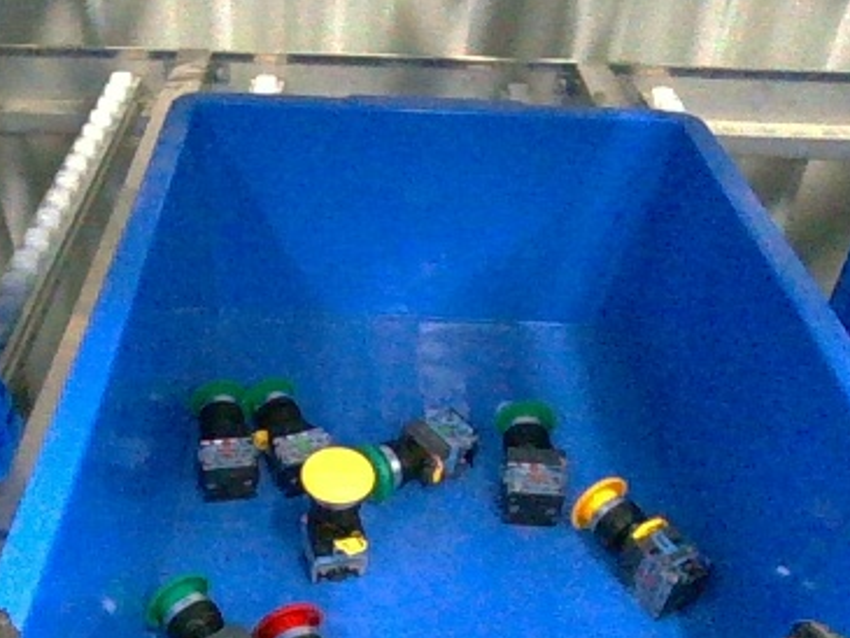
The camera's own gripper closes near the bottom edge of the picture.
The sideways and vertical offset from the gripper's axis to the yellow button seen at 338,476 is 1.4 centimeters right and 22.7 centimeters down.
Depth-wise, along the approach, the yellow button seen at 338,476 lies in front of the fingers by 38.7 centimeters.
